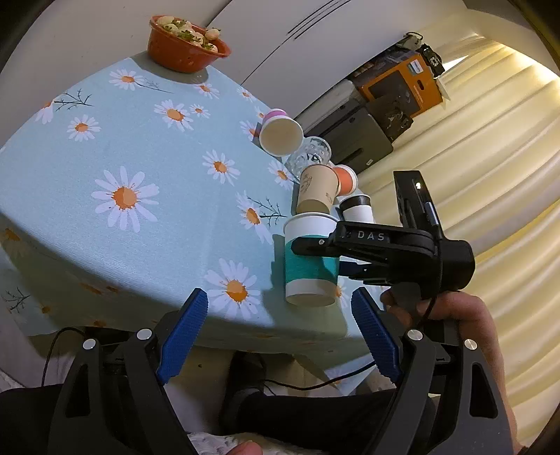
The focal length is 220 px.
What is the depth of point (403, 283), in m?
0.169
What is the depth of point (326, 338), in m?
0.278
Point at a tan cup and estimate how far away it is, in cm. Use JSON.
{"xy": [319, 180], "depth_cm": 32.8}
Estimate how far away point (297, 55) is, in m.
1.123
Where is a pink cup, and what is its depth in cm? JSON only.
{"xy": [280, 136], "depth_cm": 34.4}
